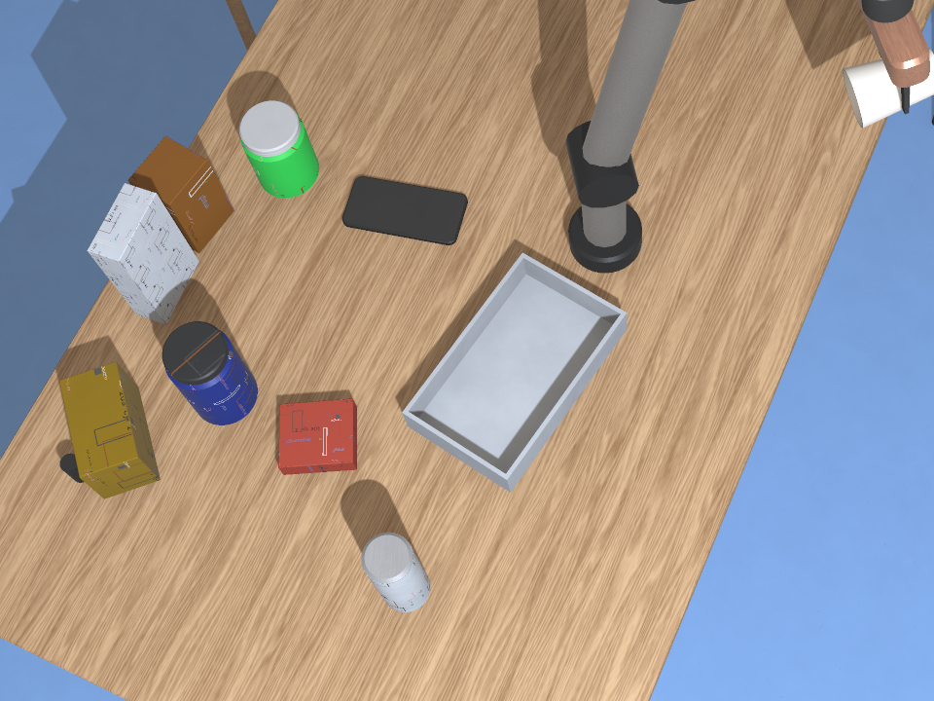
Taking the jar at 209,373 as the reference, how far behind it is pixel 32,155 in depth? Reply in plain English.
1.37 meters behind.
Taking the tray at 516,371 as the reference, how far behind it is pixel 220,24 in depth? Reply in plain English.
1.34 meters behind.
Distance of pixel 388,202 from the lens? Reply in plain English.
The depth is 1.71 meters.
